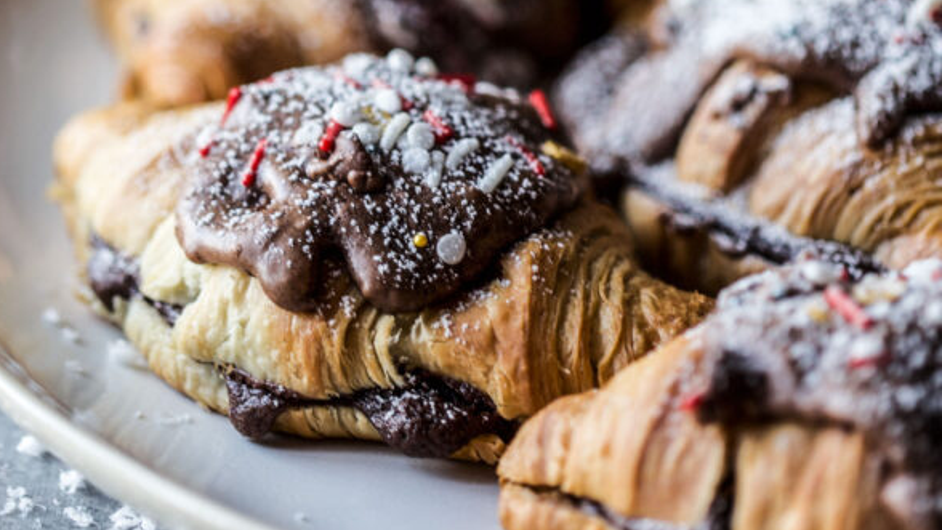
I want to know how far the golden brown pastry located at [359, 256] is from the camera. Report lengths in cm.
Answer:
36.4 centimeters
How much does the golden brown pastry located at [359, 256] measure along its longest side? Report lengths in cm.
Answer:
10.0 centimeters
